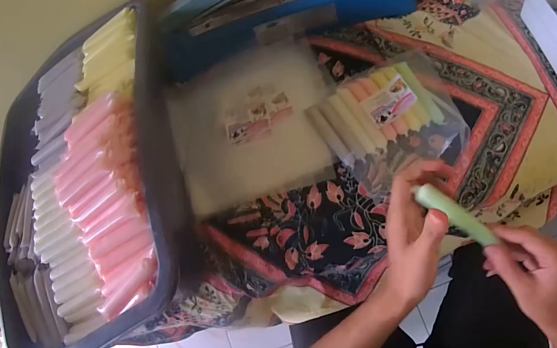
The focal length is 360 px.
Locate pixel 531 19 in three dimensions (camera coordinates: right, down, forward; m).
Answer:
(0.372, -0.274, 0.436)

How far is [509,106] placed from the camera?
0.42m

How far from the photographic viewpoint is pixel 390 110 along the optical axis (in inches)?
17.51

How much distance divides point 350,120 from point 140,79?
0.942ft

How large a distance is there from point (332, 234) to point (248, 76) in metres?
0.28

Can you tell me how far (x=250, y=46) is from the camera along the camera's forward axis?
0.56 meters

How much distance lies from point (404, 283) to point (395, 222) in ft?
0.19

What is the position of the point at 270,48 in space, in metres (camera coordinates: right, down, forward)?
(-0.023, -0.200, 0.558)

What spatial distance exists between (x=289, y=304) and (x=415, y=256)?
30.0 centimetres

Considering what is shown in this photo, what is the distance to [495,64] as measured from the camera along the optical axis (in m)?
0.45

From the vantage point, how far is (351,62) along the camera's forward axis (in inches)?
20.52

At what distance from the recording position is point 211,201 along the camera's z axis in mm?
490

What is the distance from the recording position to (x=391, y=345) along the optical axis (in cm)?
56.8

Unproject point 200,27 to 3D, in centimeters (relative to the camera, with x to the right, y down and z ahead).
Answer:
(-13.1, -22.7, 52.2)

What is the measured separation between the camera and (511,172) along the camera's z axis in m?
0.39

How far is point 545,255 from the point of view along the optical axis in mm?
257
